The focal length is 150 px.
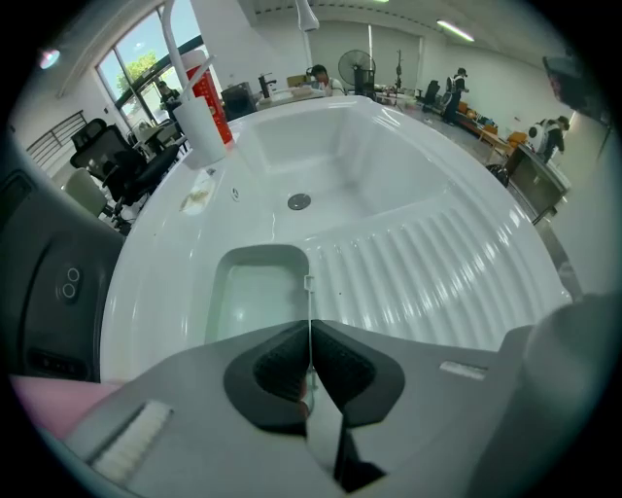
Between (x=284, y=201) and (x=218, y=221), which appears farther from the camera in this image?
(x=284, y=201)

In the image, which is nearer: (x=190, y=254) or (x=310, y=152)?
(x=190, y=254)

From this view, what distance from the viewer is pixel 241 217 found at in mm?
217

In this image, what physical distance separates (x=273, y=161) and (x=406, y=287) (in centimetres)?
46.0

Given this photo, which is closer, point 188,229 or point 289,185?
point 188,229

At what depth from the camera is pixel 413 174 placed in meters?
0.18

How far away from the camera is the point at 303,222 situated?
325 mm

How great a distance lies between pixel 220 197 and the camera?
0.17 meters

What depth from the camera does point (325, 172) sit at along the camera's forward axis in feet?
1.27

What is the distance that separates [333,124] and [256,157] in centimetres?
23.8

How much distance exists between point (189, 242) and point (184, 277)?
3.9 centimetres

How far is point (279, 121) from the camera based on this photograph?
320 mm

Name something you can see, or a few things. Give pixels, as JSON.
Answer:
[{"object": "thin pale strip", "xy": [308, 292]}]

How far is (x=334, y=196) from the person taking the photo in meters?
0.34

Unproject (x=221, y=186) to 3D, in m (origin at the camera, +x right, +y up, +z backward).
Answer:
(-0.125, 0.090, -0.181)

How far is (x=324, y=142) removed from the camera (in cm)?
37.9

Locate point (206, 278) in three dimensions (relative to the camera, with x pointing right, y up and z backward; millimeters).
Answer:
(-109, -31, -137)

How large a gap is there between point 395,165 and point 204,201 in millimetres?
302
